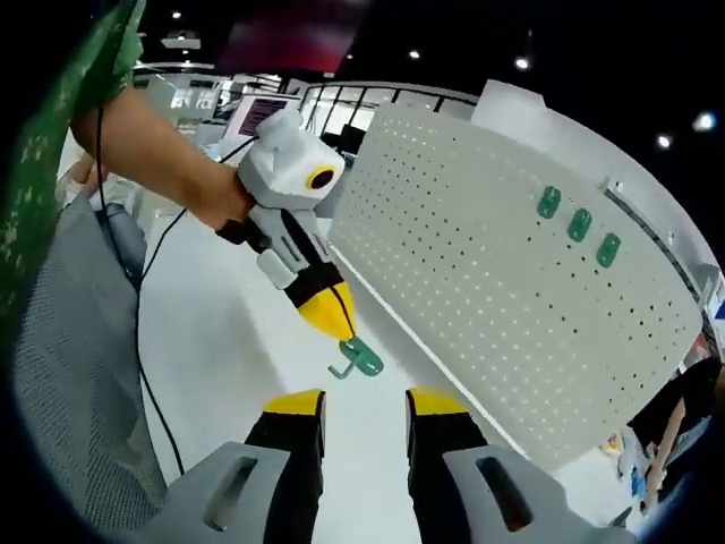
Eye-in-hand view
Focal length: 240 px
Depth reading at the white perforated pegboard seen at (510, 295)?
~29.0 cm
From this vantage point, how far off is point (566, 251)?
~22.4 cm
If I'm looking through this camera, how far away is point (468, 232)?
~33.0 cm
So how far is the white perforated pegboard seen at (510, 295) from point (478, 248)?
~8.2 cm
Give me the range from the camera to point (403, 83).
~337.2 cm
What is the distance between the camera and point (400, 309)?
~44.2 cm
